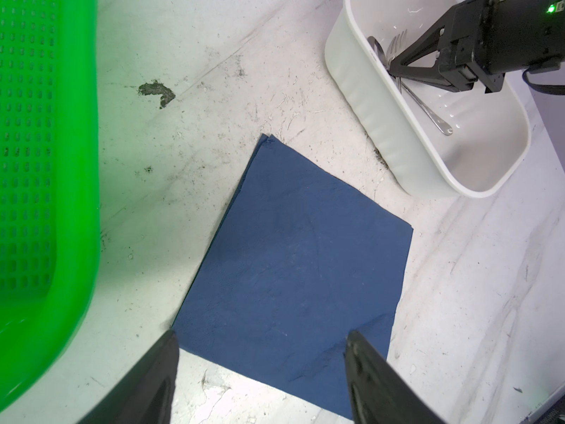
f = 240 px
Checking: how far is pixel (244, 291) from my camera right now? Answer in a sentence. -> The distance between the camera and pixel (244, 291) comes out to 21.5 cm.
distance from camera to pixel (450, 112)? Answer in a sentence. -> Relative to the camera, pixel (450, 112) sits at a depth of 34.6 cm.
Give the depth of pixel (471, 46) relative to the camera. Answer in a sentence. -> Pixel (471, 46) is at a depth of 21.8 cm.
